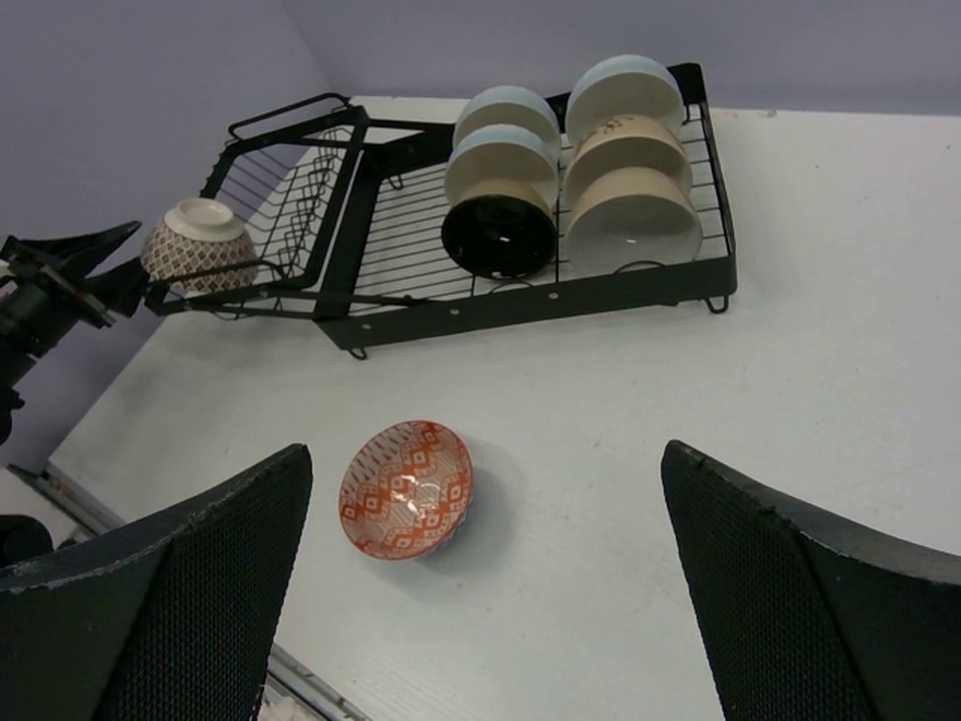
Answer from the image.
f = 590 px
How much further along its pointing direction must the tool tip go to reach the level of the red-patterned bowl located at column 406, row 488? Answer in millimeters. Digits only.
168
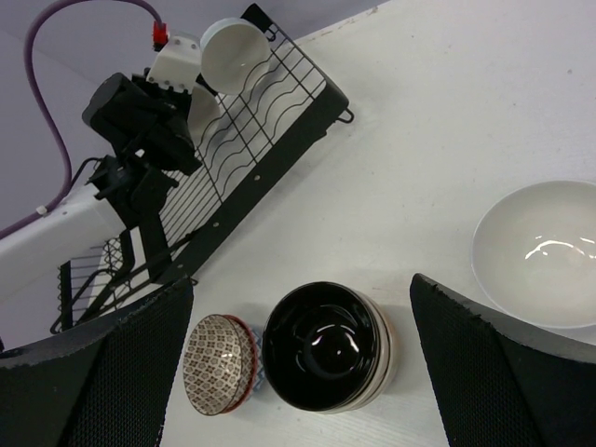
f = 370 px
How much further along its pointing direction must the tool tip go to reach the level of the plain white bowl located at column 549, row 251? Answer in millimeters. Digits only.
112
